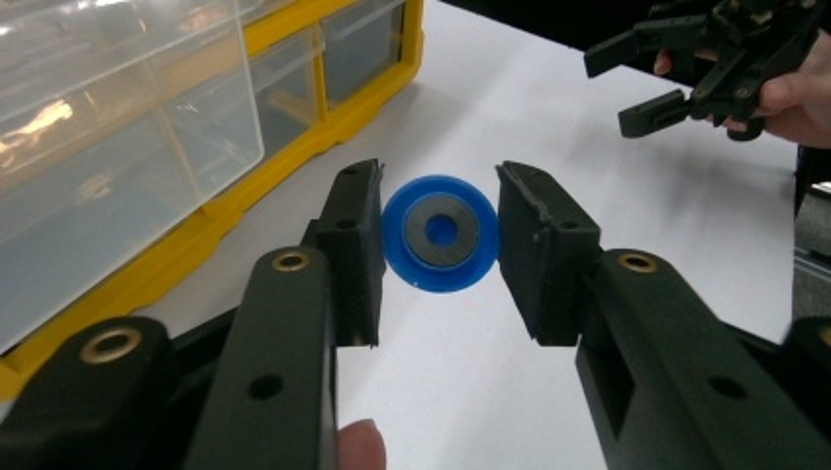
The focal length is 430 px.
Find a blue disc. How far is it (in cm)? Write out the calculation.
Pixel: (439, 271)
Edges: (440, 175), (440, 290)
Size in the image = 290 - 175 = 115 px
Real size ≈ 2.7 cm
Depth = focal length * real size / size in the image = 430 * 2.7 / 115 = 10.1 cm
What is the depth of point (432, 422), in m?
0.23
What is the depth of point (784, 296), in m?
0.31
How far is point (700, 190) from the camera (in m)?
0.37
